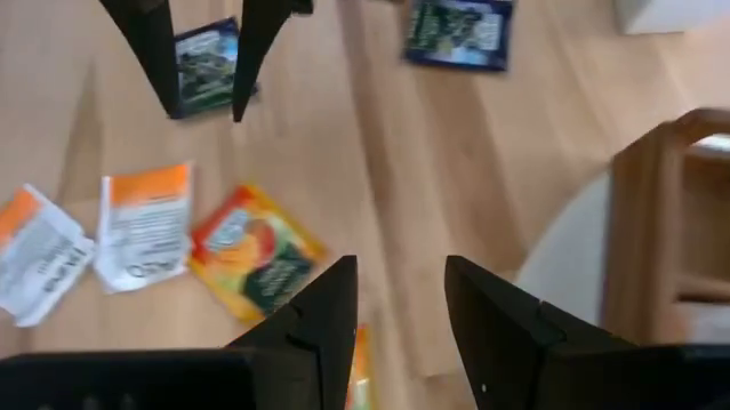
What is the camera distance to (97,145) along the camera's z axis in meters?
0.271

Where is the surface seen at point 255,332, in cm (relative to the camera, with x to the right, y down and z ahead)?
(-1.9, 2.2, 6.3)

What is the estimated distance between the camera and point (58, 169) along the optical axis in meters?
0.268

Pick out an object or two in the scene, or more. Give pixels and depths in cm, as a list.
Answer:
- yellow-orange sachet (251, 257): 23.6 cm

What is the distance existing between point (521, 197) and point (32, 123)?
359mm

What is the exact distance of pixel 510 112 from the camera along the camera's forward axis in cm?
25.7

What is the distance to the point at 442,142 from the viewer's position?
0.832 feet

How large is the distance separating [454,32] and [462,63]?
1.05 inches

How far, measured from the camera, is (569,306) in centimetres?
21.7

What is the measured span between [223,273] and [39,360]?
21.2cm

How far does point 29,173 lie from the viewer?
0.882 feet

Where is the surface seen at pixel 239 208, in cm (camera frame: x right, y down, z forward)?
(-8.3, 0.2, 24.6)

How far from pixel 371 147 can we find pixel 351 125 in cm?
2.3

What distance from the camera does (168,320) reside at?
0.763ft

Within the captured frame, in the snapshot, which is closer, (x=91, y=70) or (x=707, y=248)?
(x=707, y=248)

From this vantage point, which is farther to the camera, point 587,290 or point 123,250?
point 123,250

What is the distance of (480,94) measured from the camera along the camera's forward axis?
26.2 cm

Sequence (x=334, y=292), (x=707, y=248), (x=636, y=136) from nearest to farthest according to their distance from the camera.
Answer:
(x=334, y=292)
(x=707, y=248)
(x=636, y=136)
